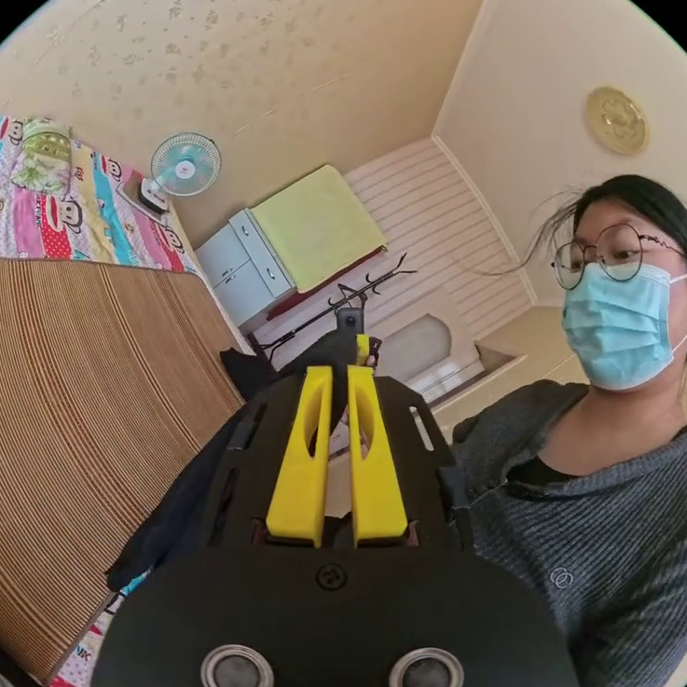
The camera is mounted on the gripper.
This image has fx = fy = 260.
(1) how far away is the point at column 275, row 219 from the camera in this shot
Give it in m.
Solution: Approx. 2.751 m
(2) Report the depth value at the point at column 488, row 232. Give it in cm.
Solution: Approx. 312.8 cm
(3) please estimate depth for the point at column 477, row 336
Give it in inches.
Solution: Approx. 131.0 in
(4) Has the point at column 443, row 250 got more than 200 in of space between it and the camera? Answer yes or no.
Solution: No
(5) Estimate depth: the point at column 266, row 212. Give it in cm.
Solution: Approx. 273.8 cm
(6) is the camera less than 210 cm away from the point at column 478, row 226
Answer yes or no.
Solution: No
